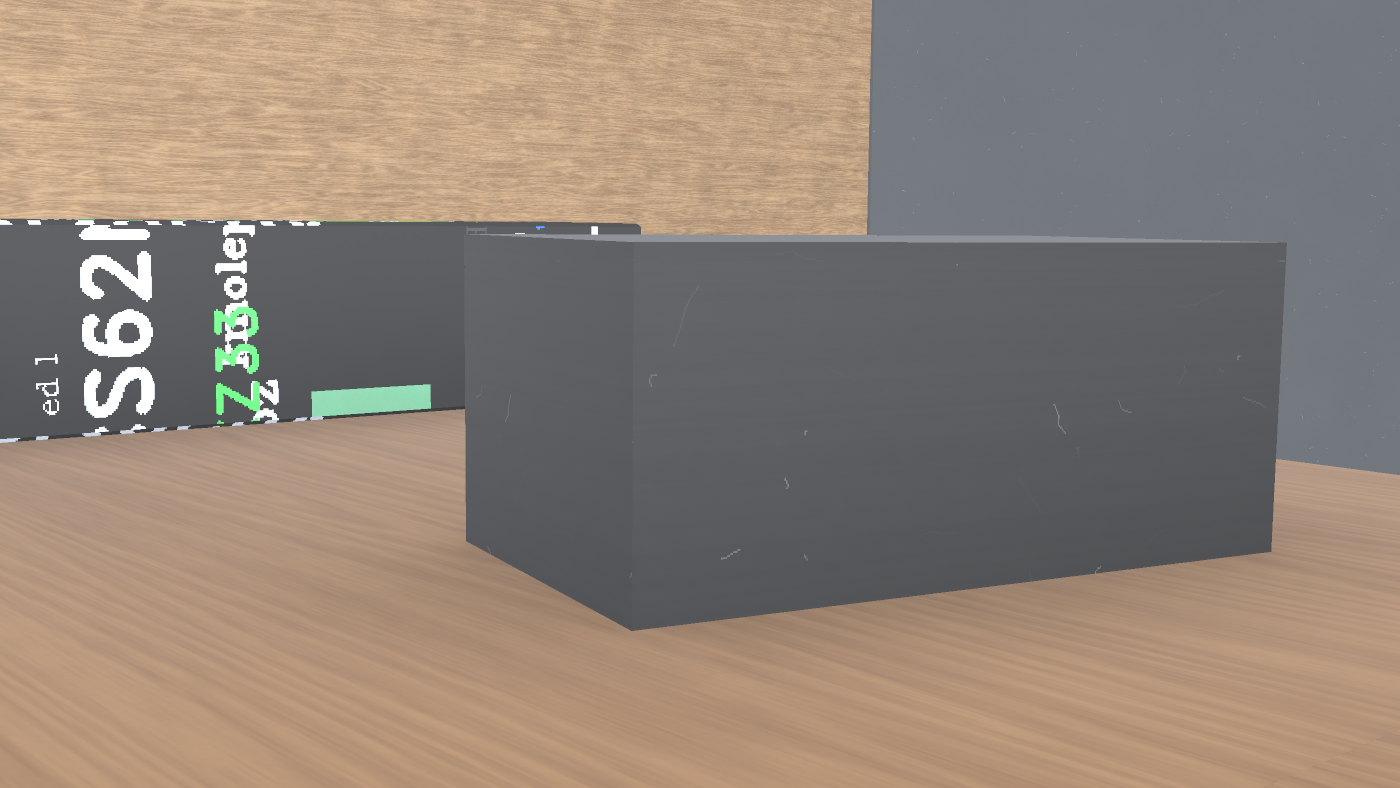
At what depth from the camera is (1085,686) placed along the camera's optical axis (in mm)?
154

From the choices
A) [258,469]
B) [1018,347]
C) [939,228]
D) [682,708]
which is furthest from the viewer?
[939,228]

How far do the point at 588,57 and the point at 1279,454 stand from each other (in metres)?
3.218

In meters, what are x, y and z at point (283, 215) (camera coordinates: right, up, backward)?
(-0.835, 0.358, -3.220)

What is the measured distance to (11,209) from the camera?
112.94 inches

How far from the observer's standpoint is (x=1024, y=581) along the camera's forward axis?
19.7cm

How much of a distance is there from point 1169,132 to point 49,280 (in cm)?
42.0

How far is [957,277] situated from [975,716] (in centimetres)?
6.1

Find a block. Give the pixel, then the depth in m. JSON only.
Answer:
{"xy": [862, 413], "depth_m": 0.184}

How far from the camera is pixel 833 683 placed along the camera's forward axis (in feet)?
0.506

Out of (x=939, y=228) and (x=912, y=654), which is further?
(x=939, y=228)

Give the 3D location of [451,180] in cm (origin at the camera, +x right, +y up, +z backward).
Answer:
(-53.7, 46.2, -347.5)

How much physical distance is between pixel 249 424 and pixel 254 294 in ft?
0.089

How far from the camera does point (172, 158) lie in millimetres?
3057

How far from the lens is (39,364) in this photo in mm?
307

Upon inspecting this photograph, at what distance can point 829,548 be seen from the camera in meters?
0.183

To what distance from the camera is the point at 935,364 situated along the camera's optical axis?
0.188m
